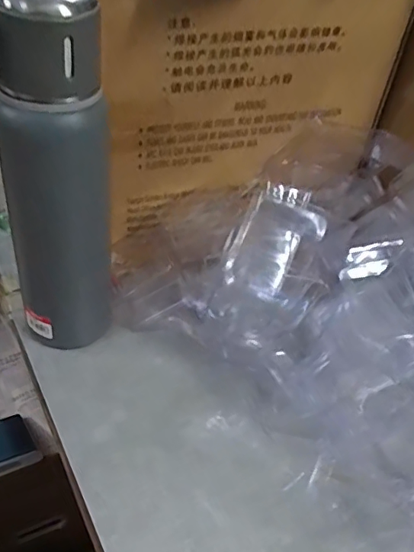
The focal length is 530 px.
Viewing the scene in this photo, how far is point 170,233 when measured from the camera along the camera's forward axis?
22.61 inches

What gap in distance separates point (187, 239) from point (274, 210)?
0.110 meters

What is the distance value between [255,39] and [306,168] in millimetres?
145

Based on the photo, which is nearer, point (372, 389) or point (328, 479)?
point (328, 479)

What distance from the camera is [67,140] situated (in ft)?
1.259

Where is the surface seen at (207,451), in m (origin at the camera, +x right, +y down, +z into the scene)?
(0.001, 0.142, 0.412)

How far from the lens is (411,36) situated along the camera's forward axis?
0.542 metres

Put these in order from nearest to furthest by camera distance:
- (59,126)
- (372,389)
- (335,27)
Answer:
1. (59,126)
2. (372,389)
3. (335,27)

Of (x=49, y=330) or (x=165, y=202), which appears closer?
(x=49, y=330)

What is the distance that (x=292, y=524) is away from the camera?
373 mm

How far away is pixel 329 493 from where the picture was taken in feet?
1.298

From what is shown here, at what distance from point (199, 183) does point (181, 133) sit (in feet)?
0.193

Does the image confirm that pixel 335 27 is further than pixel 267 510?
Yes

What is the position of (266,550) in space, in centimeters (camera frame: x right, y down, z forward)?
(4.4, 19.6, 35.5)

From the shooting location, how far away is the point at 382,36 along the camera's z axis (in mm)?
536

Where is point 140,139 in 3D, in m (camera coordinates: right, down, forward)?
(-0.061, -0.117, 0.498)

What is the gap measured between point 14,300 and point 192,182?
0.702 ft

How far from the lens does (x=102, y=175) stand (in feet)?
1.368

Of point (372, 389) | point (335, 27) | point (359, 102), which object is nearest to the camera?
point (372, 389)

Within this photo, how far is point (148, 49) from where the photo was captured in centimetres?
45.4

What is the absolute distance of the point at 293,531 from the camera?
1.210ft

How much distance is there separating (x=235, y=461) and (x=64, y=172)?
0.258 meters

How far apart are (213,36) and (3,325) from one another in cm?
71.0
